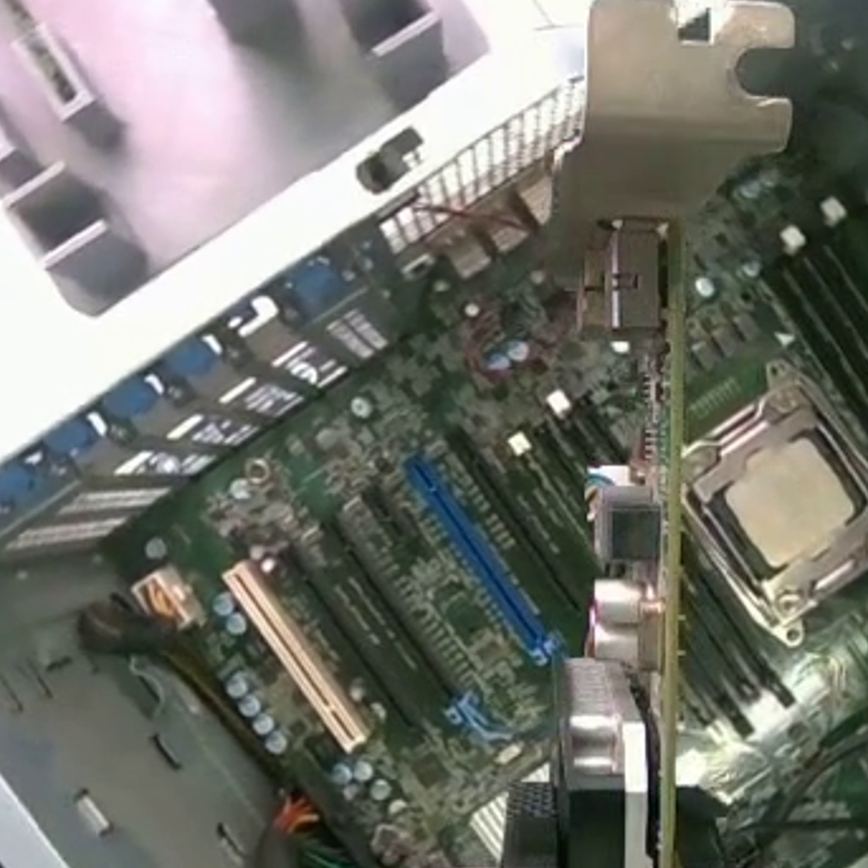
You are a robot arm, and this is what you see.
The processor socket at (793, 512) has a width of 83 mm.
The distance from the camera to the motherboard at (375, 575) is 396 mm.
